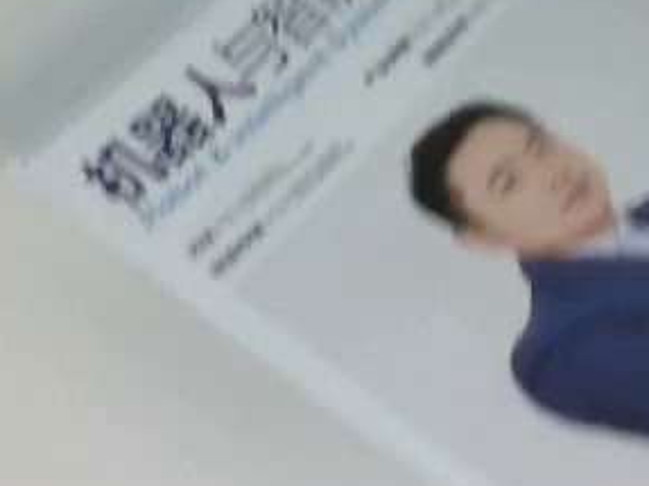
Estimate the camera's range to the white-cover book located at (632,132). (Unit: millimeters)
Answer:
Roughly 427 mm from the viewpoint.
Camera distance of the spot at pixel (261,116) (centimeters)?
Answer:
About 45.7 cm from the camera.
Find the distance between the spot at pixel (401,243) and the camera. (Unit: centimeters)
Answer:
About 42.7 cm.
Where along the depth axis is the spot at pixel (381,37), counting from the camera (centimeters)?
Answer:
Roughly 46.1 cm.
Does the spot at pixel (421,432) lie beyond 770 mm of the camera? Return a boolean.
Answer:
False
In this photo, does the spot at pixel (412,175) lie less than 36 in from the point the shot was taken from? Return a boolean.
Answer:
True
